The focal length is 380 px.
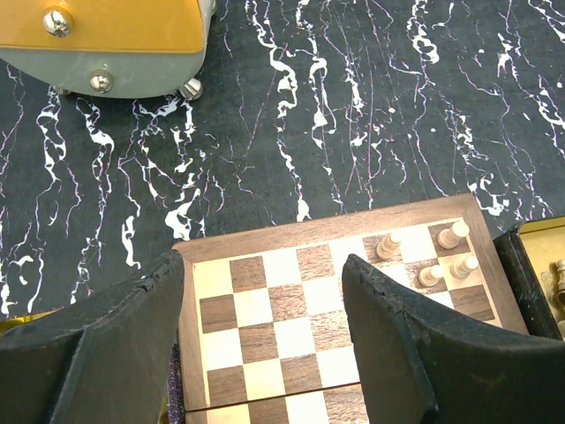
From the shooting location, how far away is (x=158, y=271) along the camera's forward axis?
0.380 feet

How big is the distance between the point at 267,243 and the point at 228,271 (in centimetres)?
4.3

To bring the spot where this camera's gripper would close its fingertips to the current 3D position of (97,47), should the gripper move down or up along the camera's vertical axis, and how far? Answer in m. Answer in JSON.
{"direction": "up", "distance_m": 0.166}

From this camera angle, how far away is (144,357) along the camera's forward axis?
0.100 m

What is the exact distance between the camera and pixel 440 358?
0.216 ft

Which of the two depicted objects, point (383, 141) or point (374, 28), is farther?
point (374, 28)

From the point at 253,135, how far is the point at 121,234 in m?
0.173

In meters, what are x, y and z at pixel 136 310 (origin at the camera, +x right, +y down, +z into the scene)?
(-0.036, 0.025, 0.093)

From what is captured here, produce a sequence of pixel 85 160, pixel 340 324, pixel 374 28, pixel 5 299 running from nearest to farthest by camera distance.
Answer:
pixel 340 324, pixel 5 299, pixel 85 160, pixel 374 28

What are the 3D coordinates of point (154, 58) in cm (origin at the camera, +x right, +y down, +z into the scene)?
(-11.9, -14.2, 34.9)

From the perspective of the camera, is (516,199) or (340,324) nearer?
(340,324)

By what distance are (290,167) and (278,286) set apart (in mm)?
131

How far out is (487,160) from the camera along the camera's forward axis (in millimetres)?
402

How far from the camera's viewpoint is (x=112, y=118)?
429mm

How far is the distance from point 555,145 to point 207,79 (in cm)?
38.5

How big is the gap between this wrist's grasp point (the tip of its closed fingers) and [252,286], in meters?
0.193

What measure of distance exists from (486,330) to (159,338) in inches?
3.43

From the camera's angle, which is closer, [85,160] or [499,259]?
[499,259]

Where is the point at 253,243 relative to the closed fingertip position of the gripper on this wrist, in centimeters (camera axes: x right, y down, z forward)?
(-1.8, 1.0, 20.1)

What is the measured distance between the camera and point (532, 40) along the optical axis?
17.87 inches

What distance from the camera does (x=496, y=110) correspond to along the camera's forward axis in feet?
1.385

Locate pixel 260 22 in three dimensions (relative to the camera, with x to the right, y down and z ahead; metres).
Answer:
(-0.027, -0.235, 0.473)

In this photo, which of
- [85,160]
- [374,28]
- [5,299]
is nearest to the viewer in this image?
[5,299]

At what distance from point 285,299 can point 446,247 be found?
0.491ft

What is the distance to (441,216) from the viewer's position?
35.6cm

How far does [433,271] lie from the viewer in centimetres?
33.1

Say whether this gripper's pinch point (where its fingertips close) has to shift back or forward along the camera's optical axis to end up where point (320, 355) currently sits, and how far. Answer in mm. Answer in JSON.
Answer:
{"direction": "forward", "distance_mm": 166}
